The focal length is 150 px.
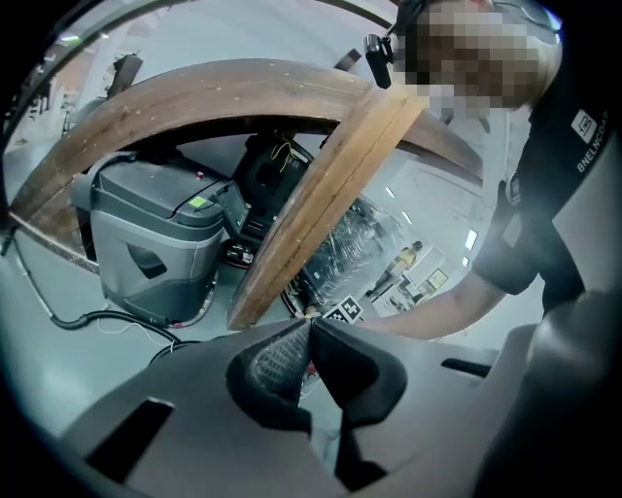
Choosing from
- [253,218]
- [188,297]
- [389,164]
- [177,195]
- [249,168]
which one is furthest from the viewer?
[389,164]

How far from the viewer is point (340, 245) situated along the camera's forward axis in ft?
3.448

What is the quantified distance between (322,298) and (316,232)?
2.575 ft

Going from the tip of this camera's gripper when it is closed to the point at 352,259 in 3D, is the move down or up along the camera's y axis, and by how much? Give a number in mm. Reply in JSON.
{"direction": "down", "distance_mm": 49}

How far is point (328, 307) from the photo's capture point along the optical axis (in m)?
1.222

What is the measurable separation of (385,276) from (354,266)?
6.173 ft

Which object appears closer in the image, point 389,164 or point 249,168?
point 249,168

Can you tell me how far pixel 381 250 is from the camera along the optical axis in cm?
98.5

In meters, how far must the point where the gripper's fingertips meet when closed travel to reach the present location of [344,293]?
1.162

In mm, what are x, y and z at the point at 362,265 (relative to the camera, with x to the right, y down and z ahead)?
(370, 146, 1015)

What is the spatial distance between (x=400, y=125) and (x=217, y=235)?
74.2 centimetres

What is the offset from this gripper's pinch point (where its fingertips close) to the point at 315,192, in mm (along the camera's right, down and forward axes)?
(8, -218, 334)

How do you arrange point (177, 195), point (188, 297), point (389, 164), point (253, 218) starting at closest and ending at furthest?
point (177, 195) < point (188, 297) < point (253, 218) < point (389, 164)

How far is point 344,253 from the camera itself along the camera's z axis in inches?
40.72

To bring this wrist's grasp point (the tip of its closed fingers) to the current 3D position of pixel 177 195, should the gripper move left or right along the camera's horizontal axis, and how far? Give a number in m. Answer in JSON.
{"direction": "left", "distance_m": 0.412}

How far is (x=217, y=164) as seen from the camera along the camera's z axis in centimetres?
140.2

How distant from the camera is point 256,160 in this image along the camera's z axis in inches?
34.57

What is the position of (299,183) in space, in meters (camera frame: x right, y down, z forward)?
(-0.040, -0.236, 0.543)

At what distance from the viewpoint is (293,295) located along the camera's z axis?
1286 mm

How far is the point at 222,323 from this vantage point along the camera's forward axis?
2.581ft

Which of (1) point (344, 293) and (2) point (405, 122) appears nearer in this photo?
(2) point (405, 122)

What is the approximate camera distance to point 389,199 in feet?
11.839

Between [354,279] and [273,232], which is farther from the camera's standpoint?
[354,279]

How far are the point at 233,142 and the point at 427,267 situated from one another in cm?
515.8

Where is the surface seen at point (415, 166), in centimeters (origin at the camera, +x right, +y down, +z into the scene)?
(210.4, -155.9, 238.1)

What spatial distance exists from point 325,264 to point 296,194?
0.705 m

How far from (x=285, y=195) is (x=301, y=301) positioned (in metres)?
0.914
